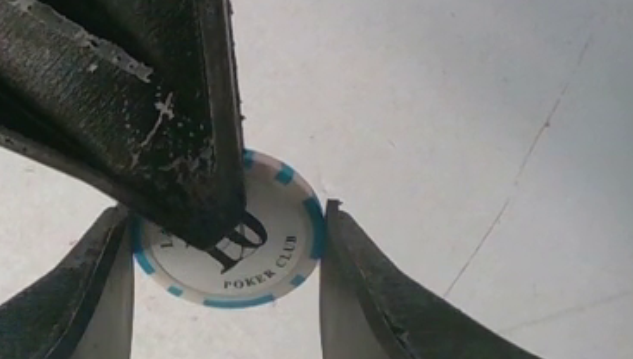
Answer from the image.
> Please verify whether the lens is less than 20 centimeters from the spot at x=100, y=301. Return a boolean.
True
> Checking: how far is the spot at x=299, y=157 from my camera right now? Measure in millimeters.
308 millimeters.
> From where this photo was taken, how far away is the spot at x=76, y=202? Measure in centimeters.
30.6 centimeters.
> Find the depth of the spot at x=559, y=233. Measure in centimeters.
31.0 centimeters.
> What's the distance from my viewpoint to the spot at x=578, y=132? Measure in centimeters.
30.9 centimeters.
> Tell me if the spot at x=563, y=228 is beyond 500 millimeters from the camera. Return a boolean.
False
